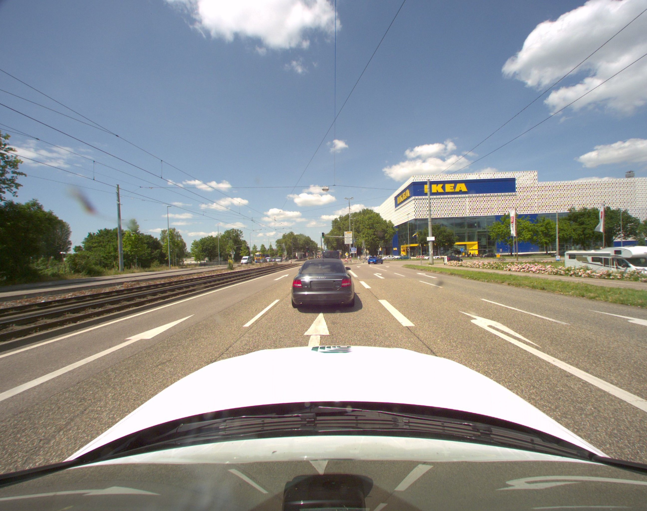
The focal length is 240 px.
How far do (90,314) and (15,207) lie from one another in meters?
25.2

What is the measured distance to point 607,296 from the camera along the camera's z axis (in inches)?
297

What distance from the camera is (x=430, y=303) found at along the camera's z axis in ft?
24.2

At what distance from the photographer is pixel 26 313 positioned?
796cm

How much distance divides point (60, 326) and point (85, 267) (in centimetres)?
3014

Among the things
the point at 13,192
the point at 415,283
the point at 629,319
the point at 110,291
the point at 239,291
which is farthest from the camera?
the point at 13,192

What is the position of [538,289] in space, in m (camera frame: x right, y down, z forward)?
(8.57, 1.42, 9.88)

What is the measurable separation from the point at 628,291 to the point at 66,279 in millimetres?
39951

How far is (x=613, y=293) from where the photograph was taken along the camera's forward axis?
771cm

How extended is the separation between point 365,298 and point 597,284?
31.7ft

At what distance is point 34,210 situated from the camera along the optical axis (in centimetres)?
2260

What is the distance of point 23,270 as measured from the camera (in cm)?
2204

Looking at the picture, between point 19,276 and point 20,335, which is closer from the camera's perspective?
point 20,335

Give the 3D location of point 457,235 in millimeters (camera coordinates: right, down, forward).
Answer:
(42627, -5878, 79656)

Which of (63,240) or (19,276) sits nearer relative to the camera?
(19,276)

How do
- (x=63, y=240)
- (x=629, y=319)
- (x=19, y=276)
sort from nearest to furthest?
(x=629, y=319)
(x=19, y=276)
(x=63, y=240)

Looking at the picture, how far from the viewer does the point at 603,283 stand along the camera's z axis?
9971 mm

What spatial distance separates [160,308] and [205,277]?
620 inches

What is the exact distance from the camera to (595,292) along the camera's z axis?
8.02 meters

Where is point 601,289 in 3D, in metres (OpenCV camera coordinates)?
(9.19, 1.17, 8.13)

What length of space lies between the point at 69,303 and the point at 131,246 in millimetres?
34579

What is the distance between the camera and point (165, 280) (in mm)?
18372

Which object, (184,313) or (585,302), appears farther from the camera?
(585,302)
